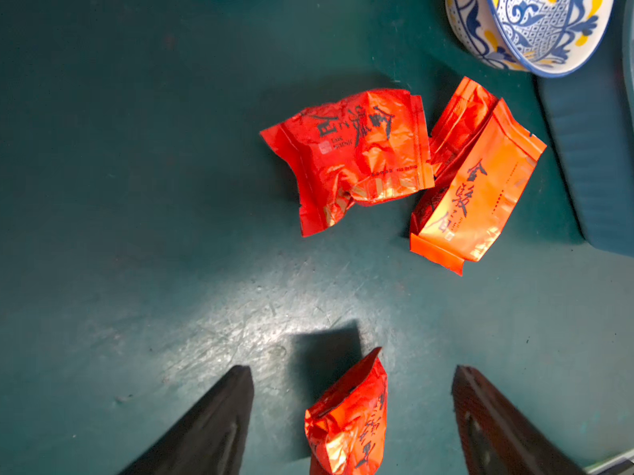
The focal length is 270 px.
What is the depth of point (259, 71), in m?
0.134
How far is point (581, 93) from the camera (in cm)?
19.2
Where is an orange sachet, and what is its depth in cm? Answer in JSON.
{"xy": [460, 216], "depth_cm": 17.0}
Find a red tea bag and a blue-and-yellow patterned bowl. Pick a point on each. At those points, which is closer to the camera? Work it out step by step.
Red tea bag: pixel (354, 146), depth ≈ 13.4 cm
Blue-and-yellow patterned bowl: pixel (540, 37), depth ≈ 18.1 cm
Comparison: 13.4 < 18.1
Answer: red tea bag
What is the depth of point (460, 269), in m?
0.192
